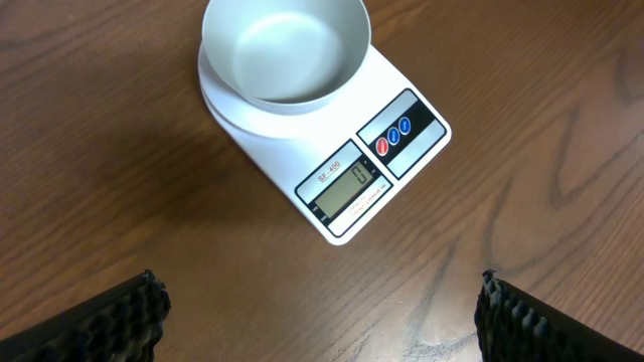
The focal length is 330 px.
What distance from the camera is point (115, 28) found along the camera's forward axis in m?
0.313

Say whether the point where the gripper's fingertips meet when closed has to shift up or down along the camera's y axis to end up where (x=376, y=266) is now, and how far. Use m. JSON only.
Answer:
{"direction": "down", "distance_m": 0.040}

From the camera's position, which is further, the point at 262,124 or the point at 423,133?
the point at 423,133

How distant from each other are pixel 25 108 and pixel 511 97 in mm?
458

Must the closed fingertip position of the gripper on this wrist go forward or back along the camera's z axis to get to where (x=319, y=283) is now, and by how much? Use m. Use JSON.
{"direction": "forward", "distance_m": 0.179}

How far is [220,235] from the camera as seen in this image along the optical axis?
10.93 inches

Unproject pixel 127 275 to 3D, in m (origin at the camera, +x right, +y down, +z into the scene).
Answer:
(-0.162, 0.077, 0.266)

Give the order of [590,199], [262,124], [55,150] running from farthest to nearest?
1. [590,199]
2. [55,150]
3. [262,124]

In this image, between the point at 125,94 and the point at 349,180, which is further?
the point at 125,94

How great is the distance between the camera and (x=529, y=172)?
0.309 m

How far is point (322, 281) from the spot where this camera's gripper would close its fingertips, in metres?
0.187

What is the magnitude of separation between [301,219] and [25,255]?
22.7cm

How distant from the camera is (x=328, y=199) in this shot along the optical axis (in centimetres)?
27.1

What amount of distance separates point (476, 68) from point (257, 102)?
9.19 inches

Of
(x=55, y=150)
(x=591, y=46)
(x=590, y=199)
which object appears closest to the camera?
(x=55, y=150)

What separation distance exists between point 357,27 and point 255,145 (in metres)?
0.123

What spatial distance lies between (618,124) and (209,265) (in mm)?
416

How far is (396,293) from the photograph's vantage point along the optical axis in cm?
27.7

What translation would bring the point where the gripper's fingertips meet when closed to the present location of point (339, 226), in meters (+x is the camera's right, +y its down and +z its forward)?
(0.013, 0.004, 0.174)

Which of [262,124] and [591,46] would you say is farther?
[591,46]

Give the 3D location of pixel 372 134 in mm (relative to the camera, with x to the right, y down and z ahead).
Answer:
(41, -41, 285)

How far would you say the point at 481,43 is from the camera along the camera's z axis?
1.103 ft

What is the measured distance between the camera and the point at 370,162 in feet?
0.922

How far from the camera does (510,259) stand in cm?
28.9

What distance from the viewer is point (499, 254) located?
290mm

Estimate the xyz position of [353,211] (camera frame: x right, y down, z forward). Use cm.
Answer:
(2.4, 2.5, 27.3)

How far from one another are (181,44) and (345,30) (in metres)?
0.164
